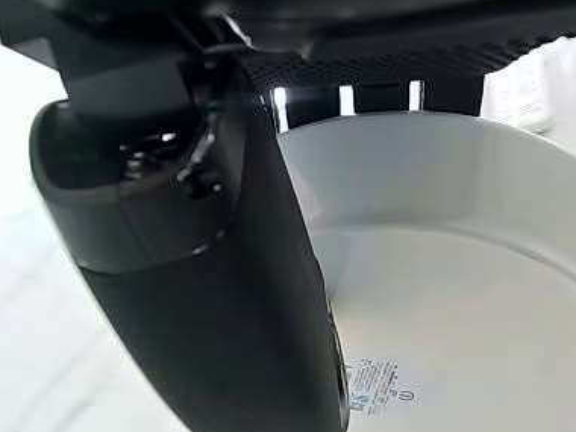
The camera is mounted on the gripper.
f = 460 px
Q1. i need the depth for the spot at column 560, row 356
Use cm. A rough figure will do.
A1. About 11 centimetres.

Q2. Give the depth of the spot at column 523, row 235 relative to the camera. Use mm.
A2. About 93 millimetres.

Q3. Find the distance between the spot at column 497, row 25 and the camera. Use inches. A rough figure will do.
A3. About 2 inches.

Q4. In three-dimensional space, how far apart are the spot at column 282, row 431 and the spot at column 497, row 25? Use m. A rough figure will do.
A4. About 0.07 metres.

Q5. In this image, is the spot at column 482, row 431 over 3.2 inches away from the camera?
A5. Yes.

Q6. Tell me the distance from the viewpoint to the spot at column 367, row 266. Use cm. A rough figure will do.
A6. About 10 centimetres.

